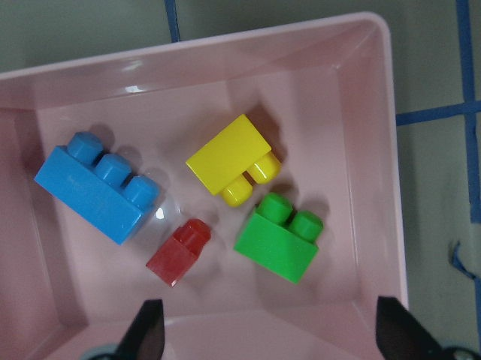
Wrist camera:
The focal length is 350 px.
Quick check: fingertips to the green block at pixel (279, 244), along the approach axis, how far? Roughly 13.0 centimeters ahead of the tips.
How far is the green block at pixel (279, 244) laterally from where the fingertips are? From here, 1.9 centimeters right.
